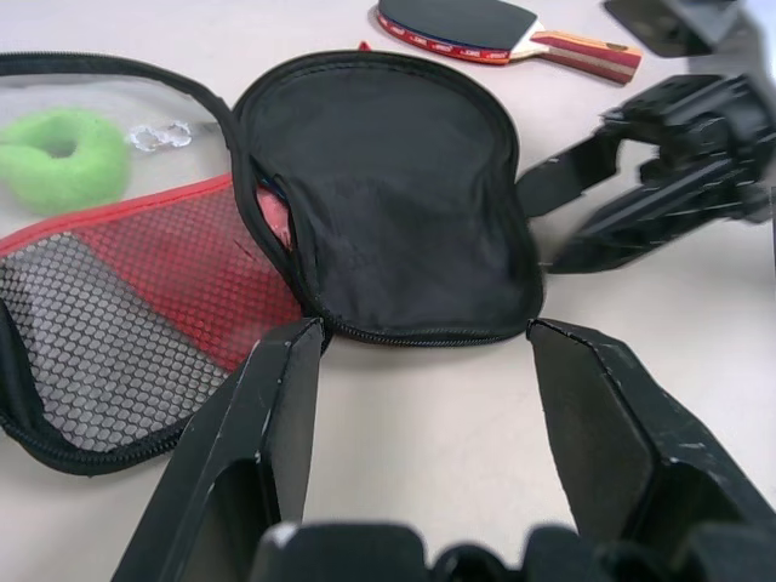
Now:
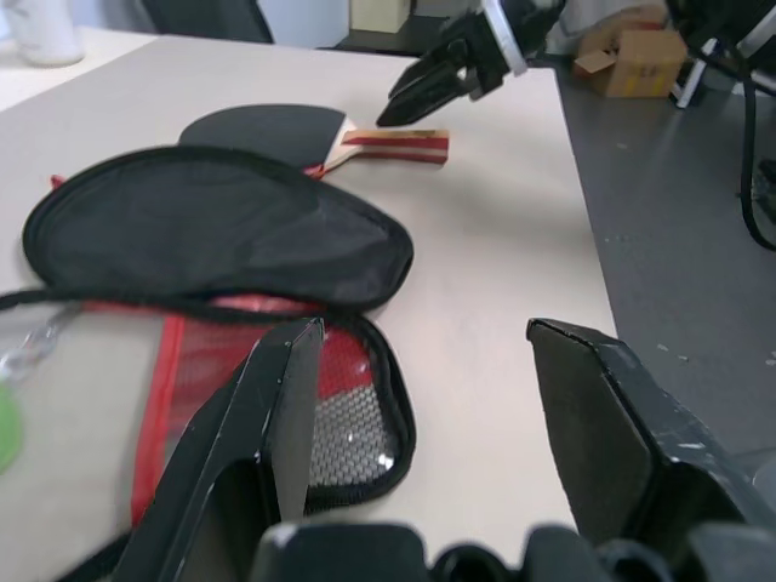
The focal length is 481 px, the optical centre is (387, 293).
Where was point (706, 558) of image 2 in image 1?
on the gripper
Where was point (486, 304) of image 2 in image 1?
hidden
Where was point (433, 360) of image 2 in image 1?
hidden
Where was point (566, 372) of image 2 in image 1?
on the gripper
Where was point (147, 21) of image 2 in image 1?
out of view
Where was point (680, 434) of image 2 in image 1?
on the gripper
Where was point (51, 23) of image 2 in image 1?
out of view
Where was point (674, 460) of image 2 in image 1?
on the gripper
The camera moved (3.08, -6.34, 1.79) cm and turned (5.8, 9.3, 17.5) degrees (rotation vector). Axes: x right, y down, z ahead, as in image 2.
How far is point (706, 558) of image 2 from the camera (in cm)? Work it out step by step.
Match in image 1: it moves with the camera, so can't triangulate
Depth ≈ 5.4 cm
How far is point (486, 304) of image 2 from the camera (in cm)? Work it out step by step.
Match in image 1: hidden, so can't triangulate
Depth ≈ 29.2 cm
